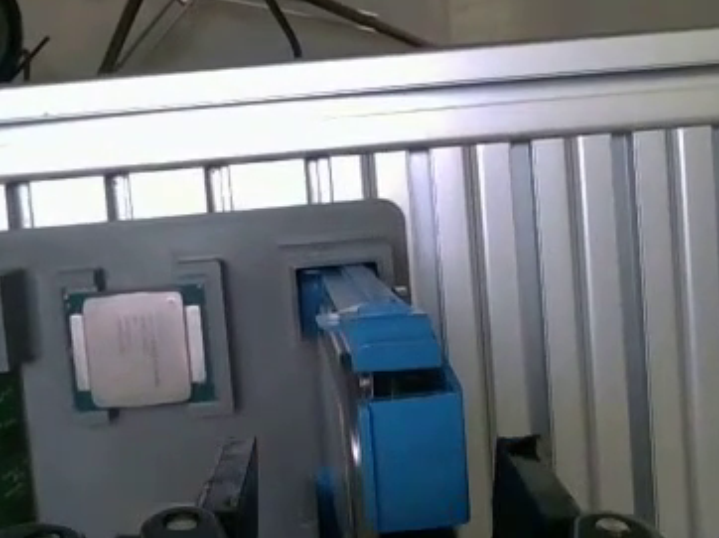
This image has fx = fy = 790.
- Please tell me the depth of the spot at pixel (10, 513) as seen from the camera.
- 28.8 cm
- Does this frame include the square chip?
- yes
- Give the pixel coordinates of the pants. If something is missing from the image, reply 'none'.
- none
